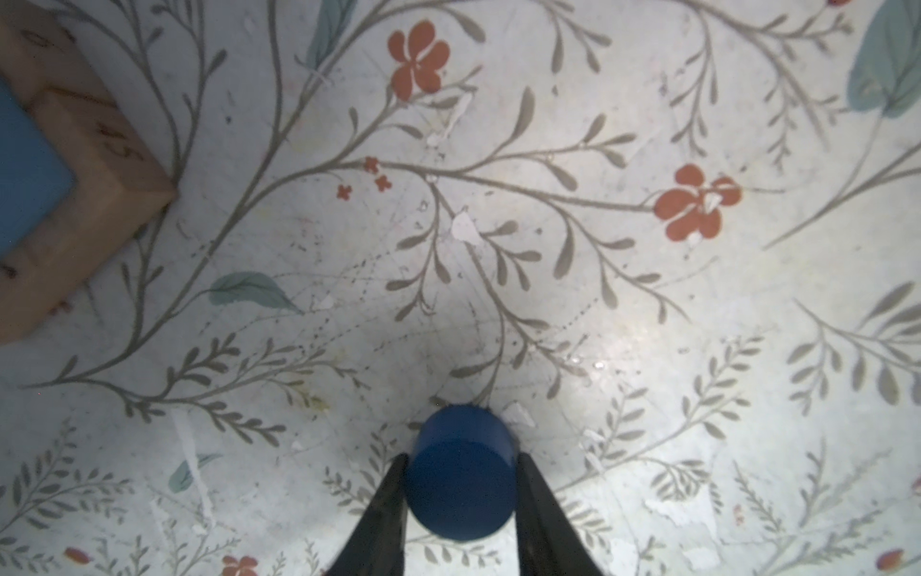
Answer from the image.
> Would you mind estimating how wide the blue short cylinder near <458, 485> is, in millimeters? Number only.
29
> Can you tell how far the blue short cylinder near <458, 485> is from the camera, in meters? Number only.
0.09
